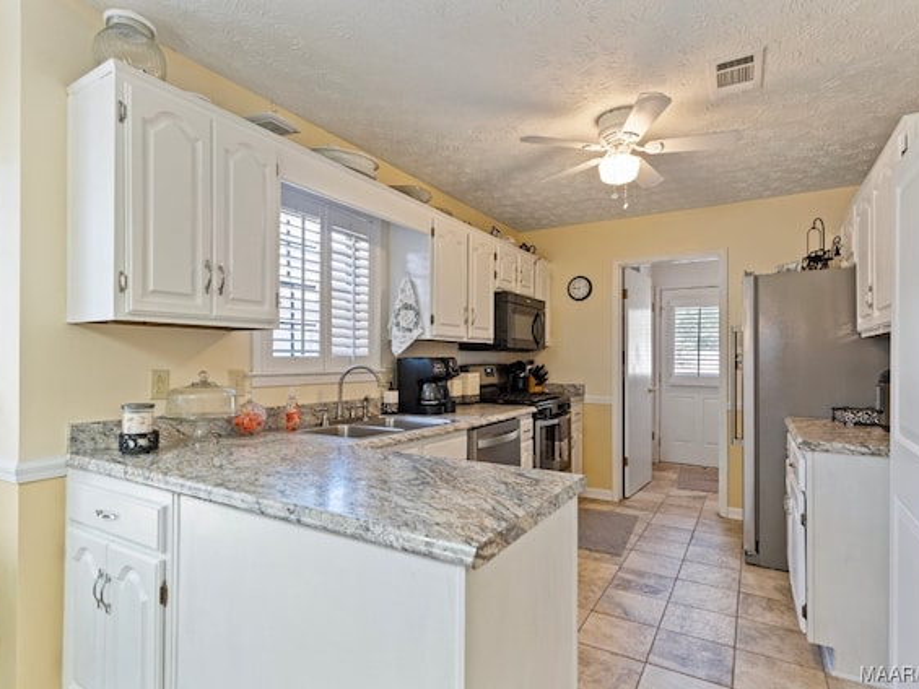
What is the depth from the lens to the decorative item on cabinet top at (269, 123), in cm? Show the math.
Opposite edges: (253, 114), (298, 134)
Actual size across the view ≈ 20.7 cm
Size in the image = √((298 - 253)² + (134 - 114)²) = 49 px
Focal length ≈ 500 px
Depth = focal length × actual size / size in the image = 500 × 20.7 / 49 = 211.2 cm
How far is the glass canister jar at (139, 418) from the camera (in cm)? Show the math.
Opposite edges: (121, 418), (154, 418)
Actual size across the view ≈ 11.2 cm
Size in the image = 154 - 121 = 33 px
Depth = focal length × actual size / size in the image = 500 × 11.2 / 33 = 169.7 cm
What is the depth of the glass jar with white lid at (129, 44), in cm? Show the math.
Opposite edges: (93, 51), (163, 51)
Actual size across the view ≈ 24.0 cm
Size in the image = 163 - 93 = 70 px
Depth = focal length × actual size / size in the image = 500 × 24.0 / 70 = 171.4 cm
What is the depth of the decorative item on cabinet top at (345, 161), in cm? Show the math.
Opposite edges: (311, 147), (376, 176)
Actual size across the view ≈ 36.0 cm
Size in the image = √((376 - 311)² + (176 - 147)²) = 71 px
Depth = focal length × actual size / size in the image = 500 × 36.0 / 71 = 253.5 cm
